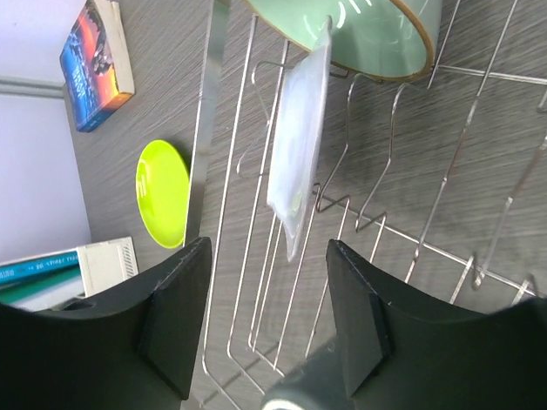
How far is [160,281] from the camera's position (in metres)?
0.093

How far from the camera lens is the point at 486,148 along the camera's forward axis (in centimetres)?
21.7

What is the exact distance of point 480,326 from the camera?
43 mm

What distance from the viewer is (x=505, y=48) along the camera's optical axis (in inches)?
8.01

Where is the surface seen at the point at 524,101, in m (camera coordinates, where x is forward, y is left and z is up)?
(0.200, -0.149, 0.062)

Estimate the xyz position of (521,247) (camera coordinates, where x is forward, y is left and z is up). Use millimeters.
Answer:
(211, -155, -27)

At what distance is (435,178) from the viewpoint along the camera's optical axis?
24.0 cm

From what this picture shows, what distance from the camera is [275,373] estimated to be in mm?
384

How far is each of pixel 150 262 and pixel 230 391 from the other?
23.8cm

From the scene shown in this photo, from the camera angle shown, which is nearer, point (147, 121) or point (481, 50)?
point (481, 50)

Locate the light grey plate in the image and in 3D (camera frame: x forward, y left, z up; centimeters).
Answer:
(297, 154), at (16.2, -1.1, 2.4)

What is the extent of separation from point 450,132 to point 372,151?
59 mm

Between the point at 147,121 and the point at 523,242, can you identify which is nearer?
the point at 523,242

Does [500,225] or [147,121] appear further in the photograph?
[147,121]

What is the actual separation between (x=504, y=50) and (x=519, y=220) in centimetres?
10.4

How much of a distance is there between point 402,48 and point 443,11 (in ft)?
0.196

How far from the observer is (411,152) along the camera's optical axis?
0.250 meters

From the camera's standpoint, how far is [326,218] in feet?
1.015
